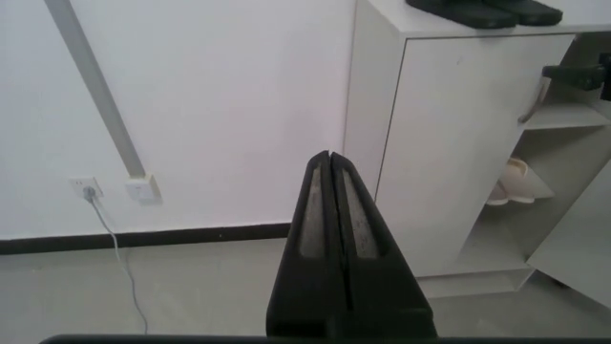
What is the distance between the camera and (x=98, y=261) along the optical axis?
86.9cm

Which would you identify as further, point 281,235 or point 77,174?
point 281,235

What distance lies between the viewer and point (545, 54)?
39.9 centimetres

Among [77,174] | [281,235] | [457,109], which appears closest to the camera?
[457,109]

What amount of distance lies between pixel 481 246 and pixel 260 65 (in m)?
0.701

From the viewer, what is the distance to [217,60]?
1.988ft

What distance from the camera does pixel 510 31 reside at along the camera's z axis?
0.372 m

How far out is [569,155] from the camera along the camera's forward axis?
61.7 cm

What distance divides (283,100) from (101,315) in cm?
69.9

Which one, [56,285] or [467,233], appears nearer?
[467,233]

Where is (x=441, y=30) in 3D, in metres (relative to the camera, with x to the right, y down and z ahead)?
(0.164, -0.171, 0.361)

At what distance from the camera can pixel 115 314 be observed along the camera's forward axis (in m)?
0.777

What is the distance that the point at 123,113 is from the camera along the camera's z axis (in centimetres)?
65.3

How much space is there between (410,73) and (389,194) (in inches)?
8.48

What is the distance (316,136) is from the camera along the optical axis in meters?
0.730

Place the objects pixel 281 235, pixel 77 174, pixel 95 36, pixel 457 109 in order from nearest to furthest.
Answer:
1. pixel 457 109
2. pixel 95 36
3. pixel 77 174
4. pixel 281 235

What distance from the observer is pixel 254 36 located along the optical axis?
1.924 feet

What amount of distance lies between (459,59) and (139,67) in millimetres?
558

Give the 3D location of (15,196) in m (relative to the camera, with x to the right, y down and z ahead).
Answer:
(-0.705, 0.052, 0.760)

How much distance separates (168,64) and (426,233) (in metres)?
0.609

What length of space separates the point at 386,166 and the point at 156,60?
473 mm

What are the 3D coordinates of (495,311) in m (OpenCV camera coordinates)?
(0.517, 0.361, 0.814)
